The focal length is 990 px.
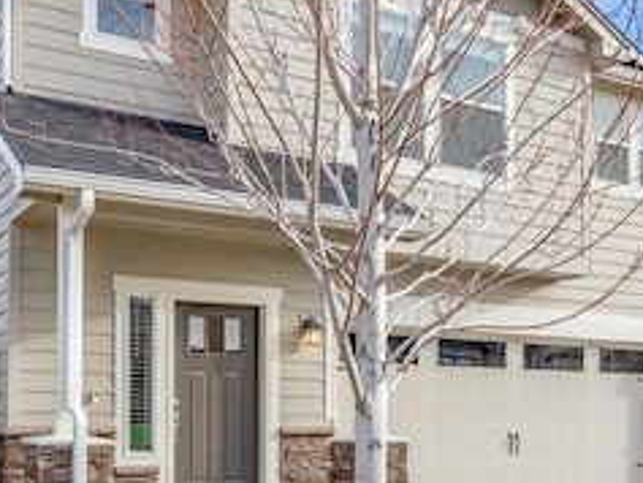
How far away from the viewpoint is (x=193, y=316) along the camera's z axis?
976cm

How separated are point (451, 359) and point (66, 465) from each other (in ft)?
17.4

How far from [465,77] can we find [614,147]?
24.3 ft

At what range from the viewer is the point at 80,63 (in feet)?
32.6

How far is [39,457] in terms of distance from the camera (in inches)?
295

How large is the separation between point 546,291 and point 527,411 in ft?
4.99

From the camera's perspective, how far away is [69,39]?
9.91 meters

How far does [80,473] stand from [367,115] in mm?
4652

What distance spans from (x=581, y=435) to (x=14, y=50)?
8.08 metres

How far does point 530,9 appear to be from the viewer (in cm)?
1185

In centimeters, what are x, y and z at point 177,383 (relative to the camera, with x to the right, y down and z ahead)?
(-140, 139, 960)

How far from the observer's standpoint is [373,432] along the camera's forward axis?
12.6ft

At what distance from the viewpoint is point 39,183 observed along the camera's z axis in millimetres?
7629

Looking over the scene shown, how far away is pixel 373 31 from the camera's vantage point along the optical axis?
12.1ft

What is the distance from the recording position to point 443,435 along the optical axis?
1131 centimetres

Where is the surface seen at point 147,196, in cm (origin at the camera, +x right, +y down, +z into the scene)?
(-138, -35, 800)

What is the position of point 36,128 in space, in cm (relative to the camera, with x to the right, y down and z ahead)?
(-243, -95, 861)

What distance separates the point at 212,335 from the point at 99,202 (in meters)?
2.26
